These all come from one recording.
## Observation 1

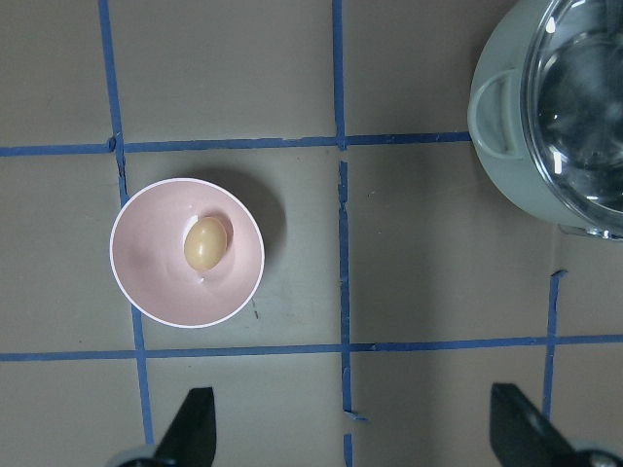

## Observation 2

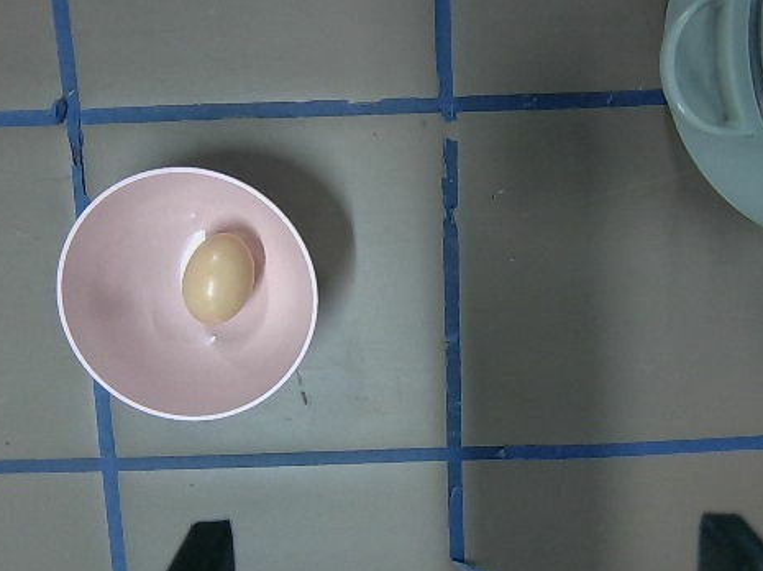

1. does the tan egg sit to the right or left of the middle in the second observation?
left
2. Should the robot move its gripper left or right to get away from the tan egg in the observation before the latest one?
right
